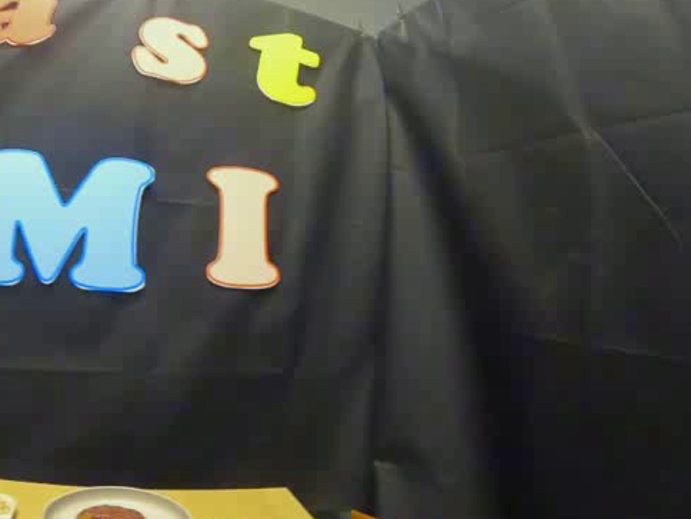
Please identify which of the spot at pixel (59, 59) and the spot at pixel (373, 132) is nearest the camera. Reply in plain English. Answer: It's the spot at pixel (59, 59).
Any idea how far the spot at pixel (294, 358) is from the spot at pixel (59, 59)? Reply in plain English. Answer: That's roughly 96.0 cm.
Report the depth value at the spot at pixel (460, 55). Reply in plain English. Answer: 103.7 cm.
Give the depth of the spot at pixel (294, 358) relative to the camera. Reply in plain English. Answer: The depth is 100.8 cm.
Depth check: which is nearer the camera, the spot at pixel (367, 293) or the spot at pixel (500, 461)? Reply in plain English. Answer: The spot at pixel (500, 461) is nearer.
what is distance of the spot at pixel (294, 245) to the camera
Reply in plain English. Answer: About 105.8 cm from the camera.
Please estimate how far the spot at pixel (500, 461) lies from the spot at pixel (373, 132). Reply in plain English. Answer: Around 94.7 cm, point to point.
